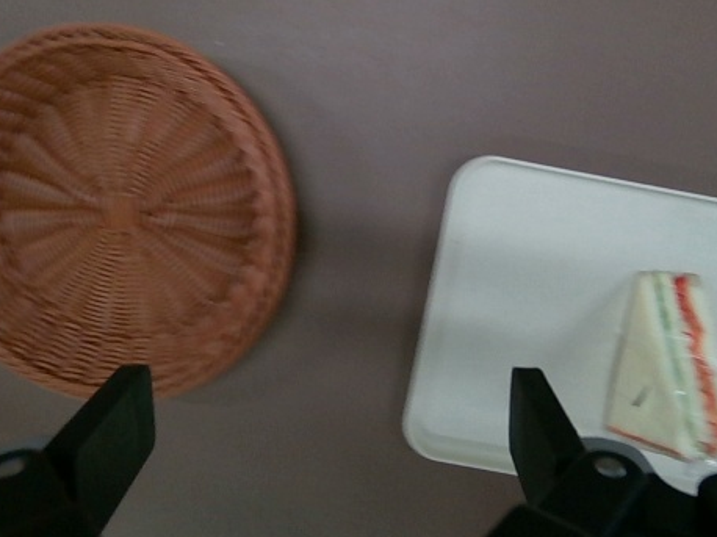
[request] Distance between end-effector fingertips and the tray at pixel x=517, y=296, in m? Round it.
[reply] 0.37 m.
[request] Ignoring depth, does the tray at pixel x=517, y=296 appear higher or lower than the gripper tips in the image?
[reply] Higher.
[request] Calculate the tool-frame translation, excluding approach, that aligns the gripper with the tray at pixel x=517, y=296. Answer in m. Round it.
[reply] Right: 0.13 m / down: 0.10 m.
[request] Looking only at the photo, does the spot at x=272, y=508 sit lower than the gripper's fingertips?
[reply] Yes.
